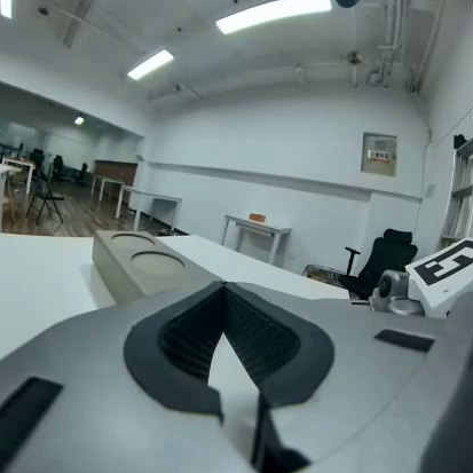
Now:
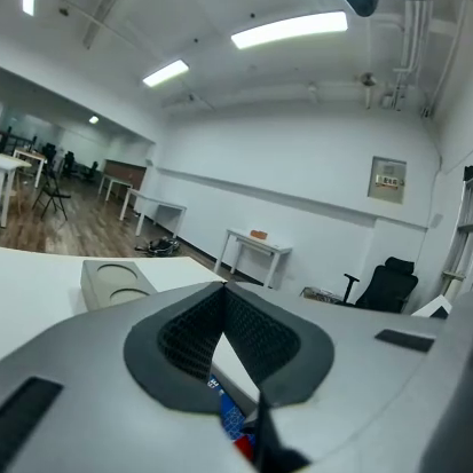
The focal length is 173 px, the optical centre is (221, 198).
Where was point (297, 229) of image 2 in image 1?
[294, 209]
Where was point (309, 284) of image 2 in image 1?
[311, 262]
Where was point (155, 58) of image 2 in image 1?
[138, 51]
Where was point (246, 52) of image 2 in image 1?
[231, 37]
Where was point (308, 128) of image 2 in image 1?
[298, 110]
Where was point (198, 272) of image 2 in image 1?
[209, 246]
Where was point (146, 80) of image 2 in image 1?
[130, 74]
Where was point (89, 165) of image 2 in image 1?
[79, 167]
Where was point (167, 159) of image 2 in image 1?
[158, 153]
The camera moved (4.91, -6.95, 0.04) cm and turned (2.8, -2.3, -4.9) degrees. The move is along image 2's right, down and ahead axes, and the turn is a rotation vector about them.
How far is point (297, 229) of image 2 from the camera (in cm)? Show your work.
Same point in image 1: (294, 209)
Lens distortion: small
Without the rotation = (294, 209) rotated by (-2.8, 2.3, 4.9) degrees = (301, 224)
Disparity in y = 224 − 229 = -5 px, too small to triangulate
Depth by eye ≈ 234.5 cm
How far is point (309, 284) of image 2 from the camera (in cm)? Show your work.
Same point in image 1: (311, 262)
Lens distortion: too large to triangulate
Depth by eye ≈ 206.6 cm
